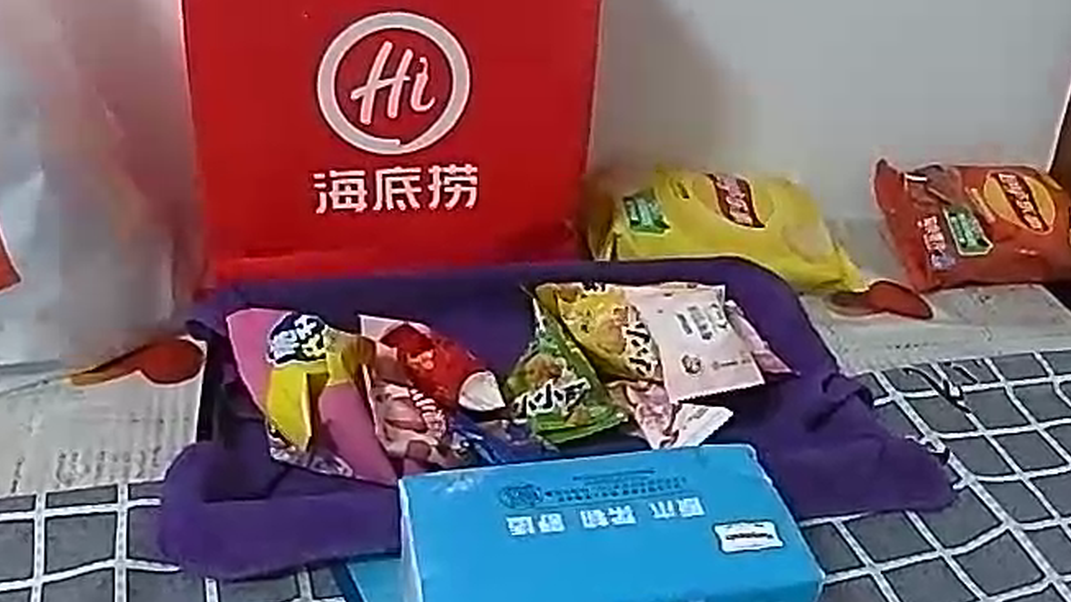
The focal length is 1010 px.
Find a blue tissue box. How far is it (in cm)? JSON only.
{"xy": [601, 573], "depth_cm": 37.1}
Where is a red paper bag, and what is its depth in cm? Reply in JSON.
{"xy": [387, 79], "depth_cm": 51.8}
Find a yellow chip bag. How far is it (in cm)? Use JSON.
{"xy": [725, 228], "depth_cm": 65.6}
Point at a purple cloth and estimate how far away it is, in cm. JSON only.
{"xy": [856, 422], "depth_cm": 50.1}
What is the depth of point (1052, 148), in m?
0.79
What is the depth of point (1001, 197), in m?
0.73
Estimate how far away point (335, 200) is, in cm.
55.8
